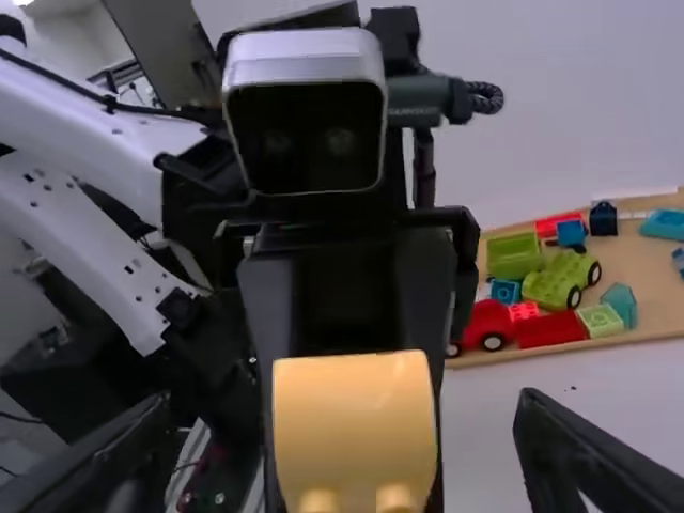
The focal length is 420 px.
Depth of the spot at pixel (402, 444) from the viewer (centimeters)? Maybe 8.0 centimeters.
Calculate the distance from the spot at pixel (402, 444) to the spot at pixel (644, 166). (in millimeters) 711 millimeters
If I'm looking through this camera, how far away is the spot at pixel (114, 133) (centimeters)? 25.7 centimeters from the camera.
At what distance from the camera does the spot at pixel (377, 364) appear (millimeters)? Depth: 86 millimeters.
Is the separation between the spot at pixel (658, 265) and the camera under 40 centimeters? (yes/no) no
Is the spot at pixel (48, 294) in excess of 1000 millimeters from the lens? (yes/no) yes
